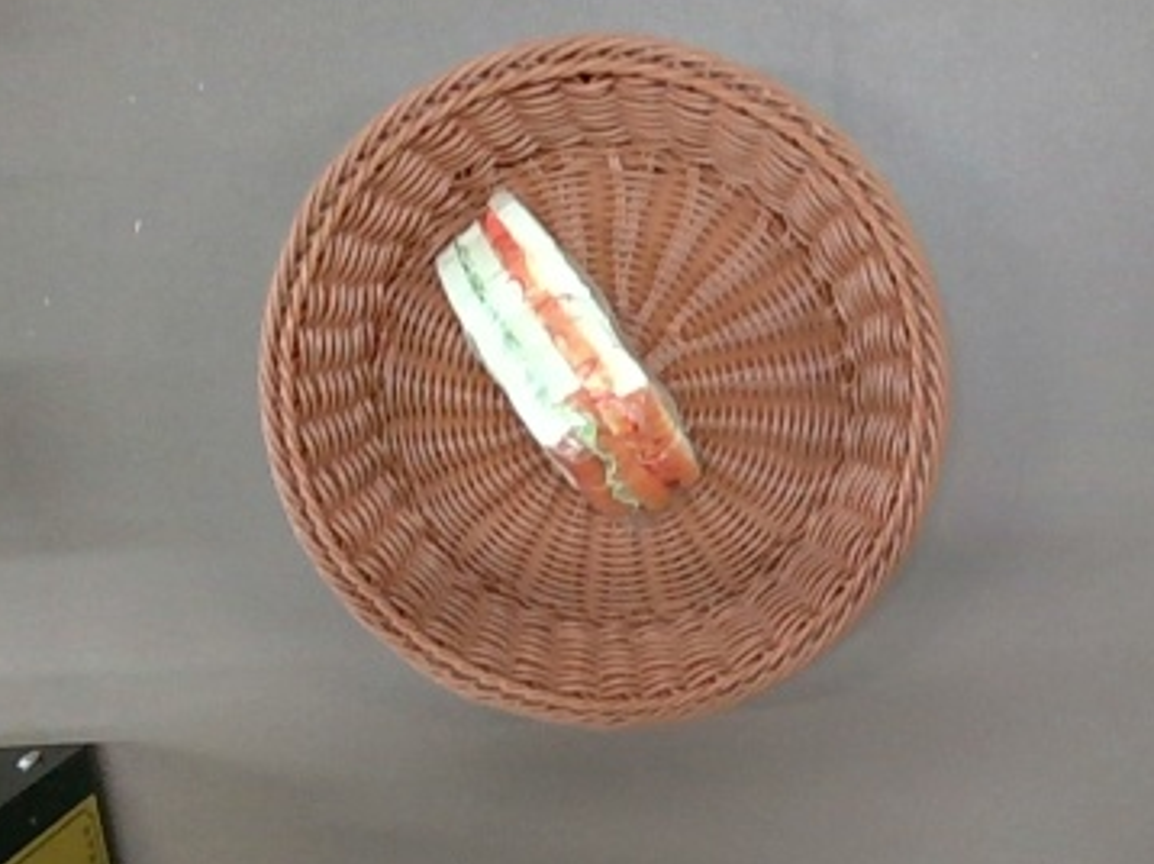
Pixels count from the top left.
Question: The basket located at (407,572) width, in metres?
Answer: roughly 0.291 metres

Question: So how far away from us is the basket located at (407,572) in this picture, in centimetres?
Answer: roughly 57.5 centimetres

